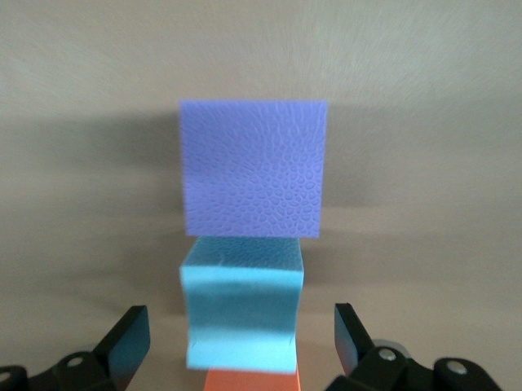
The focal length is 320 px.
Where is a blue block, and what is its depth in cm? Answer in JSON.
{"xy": [241, 283], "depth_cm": 13.9}
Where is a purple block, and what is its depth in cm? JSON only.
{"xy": [253, 154], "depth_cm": 13.4}
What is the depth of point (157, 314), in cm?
23.1
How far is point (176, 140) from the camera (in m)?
0.192
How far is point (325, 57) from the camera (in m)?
0.176
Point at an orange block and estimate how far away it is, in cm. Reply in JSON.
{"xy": [236, 378], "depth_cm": 21.3}
